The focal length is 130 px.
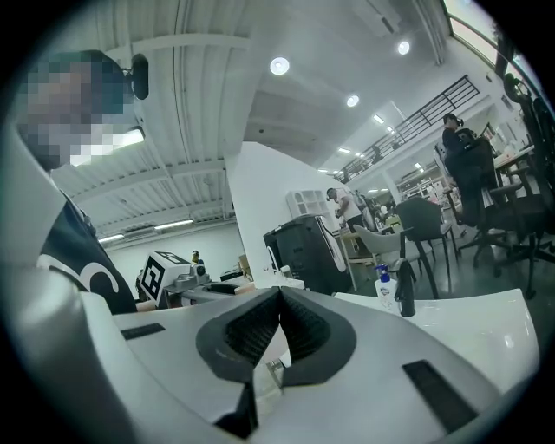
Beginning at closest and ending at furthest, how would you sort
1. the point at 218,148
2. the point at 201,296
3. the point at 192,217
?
the point at 201,296
the point at 218,148
the point at 192,217

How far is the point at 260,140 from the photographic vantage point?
549.6 cm

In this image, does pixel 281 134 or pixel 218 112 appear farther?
pixel 281 134

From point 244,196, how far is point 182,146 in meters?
1.290

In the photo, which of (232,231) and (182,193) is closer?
(182,193)

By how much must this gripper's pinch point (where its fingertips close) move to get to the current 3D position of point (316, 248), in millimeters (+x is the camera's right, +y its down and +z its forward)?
(408, 242, 1307)

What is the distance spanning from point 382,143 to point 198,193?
24.183 ft

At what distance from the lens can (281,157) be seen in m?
3.379

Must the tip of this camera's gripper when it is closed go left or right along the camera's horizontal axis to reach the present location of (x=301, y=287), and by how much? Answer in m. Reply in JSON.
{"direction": "right", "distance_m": 0.164}

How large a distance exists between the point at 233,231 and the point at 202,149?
9.771 feet

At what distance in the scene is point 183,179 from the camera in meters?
2.238

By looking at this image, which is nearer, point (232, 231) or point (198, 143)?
point (198, 143)

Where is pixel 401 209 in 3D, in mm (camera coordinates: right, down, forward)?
(1158, -121, 985)

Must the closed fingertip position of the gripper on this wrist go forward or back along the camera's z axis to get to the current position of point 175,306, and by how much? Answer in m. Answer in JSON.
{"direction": "forward", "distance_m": 0.036}

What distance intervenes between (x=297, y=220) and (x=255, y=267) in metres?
0.828

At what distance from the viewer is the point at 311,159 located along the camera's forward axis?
7.388 m

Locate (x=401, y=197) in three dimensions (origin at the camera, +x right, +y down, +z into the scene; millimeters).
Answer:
(4912, -1008, 4138)

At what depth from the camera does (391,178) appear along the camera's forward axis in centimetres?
447.0

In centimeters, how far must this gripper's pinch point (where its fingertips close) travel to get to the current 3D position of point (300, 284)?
91.9

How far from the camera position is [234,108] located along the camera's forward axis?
1190mm

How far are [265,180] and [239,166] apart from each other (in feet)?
3.173

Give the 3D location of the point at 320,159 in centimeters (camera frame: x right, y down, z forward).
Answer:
(236.6, -370.2, 706.7)

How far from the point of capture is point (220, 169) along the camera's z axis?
2185mm

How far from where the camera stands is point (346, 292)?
140.9cm

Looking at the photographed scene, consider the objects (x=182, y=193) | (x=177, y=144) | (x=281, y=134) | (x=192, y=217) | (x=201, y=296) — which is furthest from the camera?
(x=281, y=134)

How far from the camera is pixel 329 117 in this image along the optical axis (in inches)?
192.16

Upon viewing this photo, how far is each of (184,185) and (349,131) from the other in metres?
7.249
